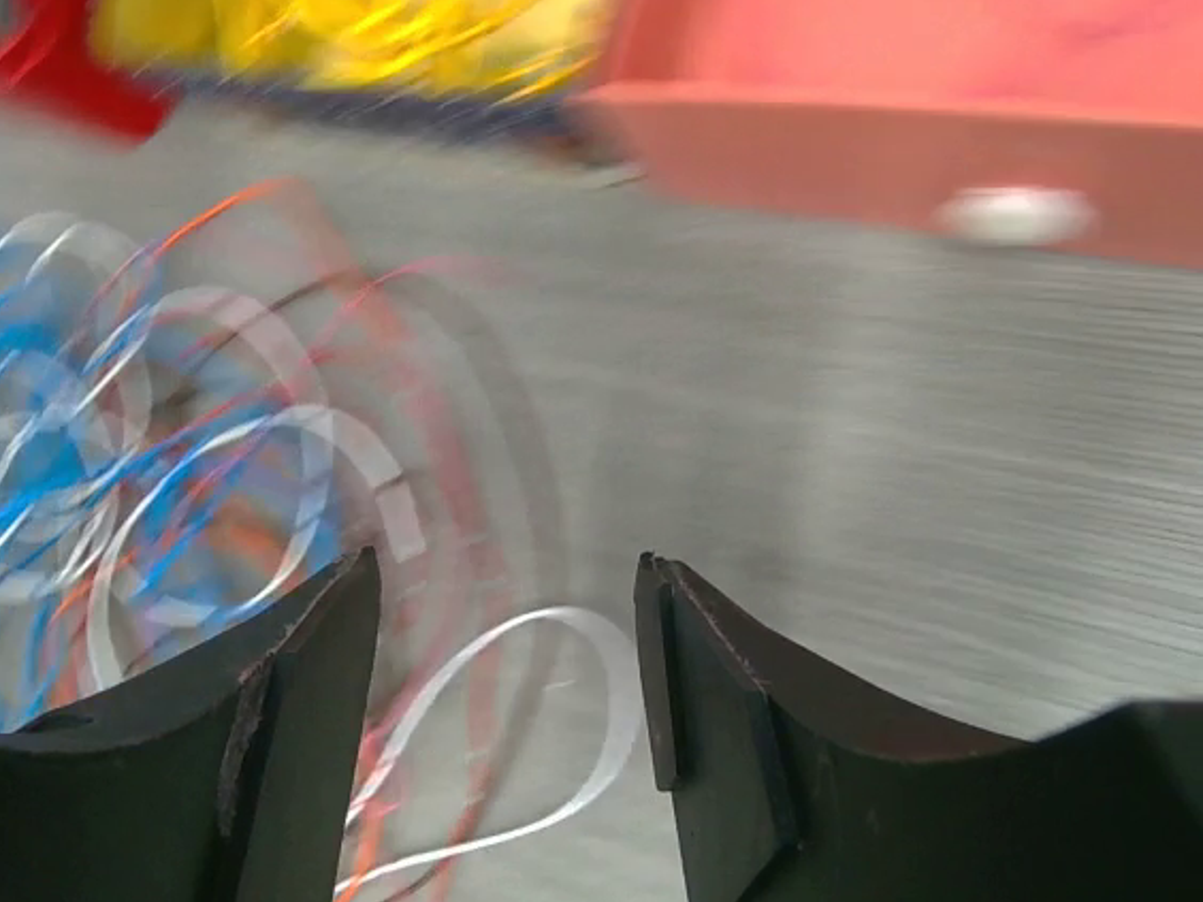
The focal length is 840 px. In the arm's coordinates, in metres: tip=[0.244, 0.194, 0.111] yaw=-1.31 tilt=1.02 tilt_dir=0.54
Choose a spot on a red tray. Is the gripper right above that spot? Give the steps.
Red tray: pixel (722, 71)
Spot straight below the gripper: (649, 568)
Offset right in the image ≈ 0.024 m
Offset up in the image ≈ 0.137 m
Image right, in the arm's axes = (cos(yaw), sin(yaw)) = (cos(-1.31), sin(-1.31)) = (0.258, -0.966)
Image up, in the arm's axes = (-sin(yaw), cos(yaw)) = (0.966, 0.258)
Move = offset right × image right + offset up × image up = 0.024 × (0.258, -0.966) + 0.137 × (0.966, 0.258) = (0.139, 0.012) m
New position = tip + move = (0.244, 0.194) + (0.139, 0.012) = (0.383, 0.206) m
Length of the move = √(0.139² + 0.012²) = 0.140 m
Lined up (within 0.02 m)? 0.140 ≥ 0.02, so no
